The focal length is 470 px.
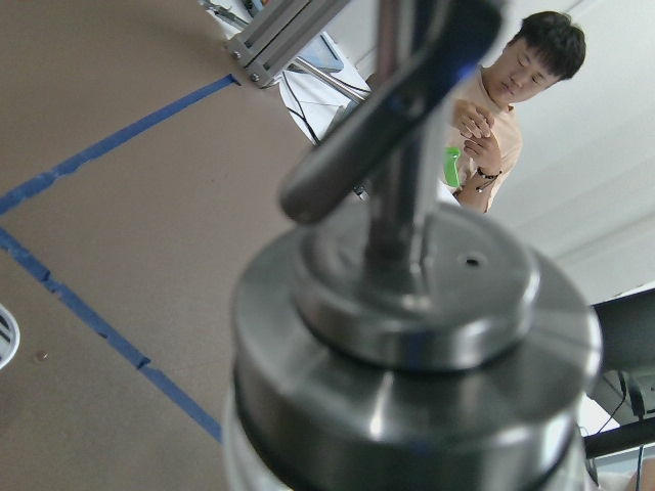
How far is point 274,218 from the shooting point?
485 millimetres

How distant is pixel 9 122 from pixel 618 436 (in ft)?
3.32

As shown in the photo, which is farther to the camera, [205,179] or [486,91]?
[486,91]

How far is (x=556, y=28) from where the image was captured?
1.33 metres

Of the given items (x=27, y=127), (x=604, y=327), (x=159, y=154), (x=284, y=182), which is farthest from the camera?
(x=604, y=327)

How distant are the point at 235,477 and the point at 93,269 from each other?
0.772 feet

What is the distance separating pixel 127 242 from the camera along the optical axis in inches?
13.34

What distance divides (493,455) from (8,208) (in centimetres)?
30.4

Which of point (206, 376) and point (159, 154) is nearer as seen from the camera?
point (206, 376)

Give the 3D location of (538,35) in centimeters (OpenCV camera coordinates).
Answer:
(59.9, -59.6, 134.8)

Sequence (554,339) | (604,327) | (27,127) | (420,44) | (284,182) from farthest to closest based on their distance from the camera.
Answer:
(604,327), (284,182), (27,127), (554,339), (420,44)

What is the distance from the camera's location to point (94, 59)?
0.40 meters

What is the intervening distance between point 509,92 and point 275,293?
1.56 m

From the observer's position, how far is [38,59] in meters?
0.36

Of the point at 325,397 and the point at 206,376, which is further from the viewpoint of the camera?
the point at 206,376

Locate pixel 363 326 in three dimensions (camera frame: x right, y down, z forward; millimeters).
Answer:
(8, 19, 106)

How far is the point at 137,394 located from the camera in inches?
11.52

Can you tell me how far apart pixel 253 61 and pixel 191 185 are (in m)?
0.22

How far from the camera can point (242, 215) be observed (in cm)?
44.9

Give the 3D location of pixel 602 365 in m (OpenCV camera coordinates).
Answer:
(0.493, 0.220, 0.852)

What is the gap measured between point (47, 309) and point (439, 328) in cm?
25.6

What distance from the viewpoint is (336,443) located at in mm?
100

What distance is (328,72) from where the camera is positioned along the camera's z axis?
1022mm
